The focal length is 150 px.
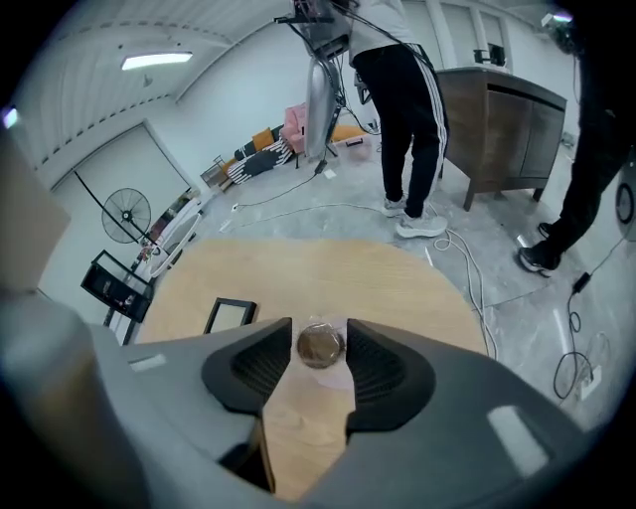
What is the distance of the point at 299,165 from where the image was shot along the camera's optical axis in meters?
2.199

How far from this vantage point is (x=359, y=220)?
967mm

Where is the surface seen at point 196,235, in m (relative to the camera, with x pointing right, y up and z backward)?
(-2.136, 0.292, -2.244)

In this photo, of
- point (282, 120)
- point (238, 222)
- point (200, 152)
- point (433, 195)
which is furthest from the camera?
point (200, 152)

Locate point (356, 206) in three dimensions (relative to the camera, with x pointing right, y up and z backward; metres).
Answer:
(0.290, 0.334, -1.066)

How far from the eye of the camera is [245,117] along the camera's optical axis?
251.4 cm

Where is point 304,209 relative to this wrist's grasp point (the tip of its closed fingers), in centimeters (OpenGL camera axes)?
(-10.2, 42.8, -119.4)

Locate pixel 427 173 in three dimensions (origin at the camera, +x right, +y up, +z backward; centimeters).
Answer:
(49.1, 34.6, -53.4)

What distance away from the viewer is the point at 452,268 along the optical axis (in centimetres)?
55.5

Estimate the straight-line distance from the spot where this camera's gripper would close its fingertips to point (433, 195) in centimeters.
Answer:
118.7

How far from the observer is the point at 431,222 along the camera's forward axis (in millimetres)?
701

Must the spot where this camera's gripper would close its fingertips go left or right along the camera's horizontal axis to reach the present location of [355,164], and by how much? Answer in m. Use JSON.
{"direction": "right", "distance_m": 0.433}

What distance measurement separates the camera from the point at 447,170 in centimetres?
94.2

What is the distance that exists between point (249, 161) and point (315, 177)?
206.2cm

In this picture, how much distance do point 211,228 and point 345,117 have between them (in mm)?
3090

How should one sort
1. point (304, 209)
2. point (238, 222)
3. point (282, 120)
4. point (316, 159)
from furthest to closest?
point (282, 120) → point (316, 159) → point (238, 222) → point (304, 209)

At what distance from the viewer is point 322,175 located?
5.302ft

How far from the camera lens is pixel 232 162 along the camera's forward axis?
3.135m

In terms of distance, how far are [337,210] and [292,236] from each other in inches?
15.52

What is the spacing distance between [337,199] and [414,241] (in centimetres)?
71.3

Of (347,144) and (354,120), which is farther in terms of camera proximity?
(354,120)

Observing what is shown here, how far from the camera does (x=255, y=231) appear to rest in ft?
4.603

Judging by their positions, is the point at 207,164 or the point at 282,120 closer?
the point at 282,120

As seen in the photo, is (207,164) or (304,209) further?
(207,164)

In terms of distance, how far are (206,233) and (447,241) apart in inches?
110.40

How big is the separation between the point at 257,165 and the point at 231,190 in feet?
3.048
